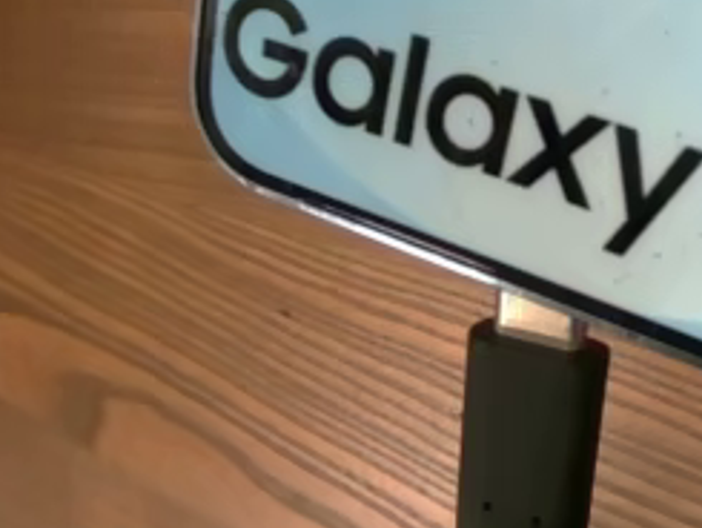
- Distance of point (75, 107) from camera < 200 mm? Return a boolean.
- false
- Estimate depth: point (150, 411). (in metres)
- 0.503 m
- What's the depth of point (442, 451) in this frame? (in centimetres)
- 37.5 cm
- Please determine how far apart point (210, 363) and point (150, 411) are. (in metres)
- 0.056 m
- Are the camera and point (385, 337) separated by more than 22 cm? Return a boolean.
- true
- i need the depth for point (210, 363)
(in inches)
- 18.5 in
